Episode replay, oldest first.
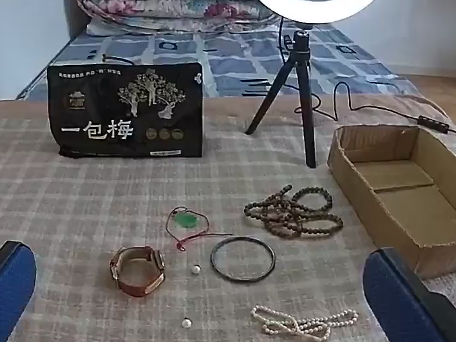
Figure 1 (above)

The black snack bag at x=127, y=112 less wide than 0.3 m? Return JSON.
{"estimate": true}
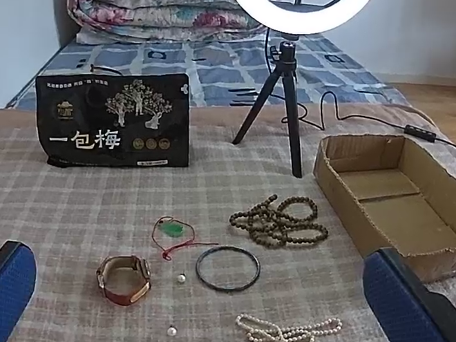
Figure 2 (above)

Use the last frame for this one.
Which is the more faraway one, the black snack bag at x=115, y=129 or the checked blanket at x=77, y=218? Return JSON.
{"estimate": "black snack bag"}
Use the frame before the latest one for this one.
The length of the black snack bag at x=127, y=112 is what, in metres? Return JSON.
{"estimate_m": 0.24}
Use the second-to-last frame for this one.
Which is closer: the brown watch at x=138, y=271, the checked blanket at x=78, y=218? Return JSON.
{"estimate": "brown watch"}
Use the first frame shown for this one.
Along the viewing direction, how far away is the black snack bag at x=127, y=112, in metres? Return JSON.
{"estimate_m": 0.59}
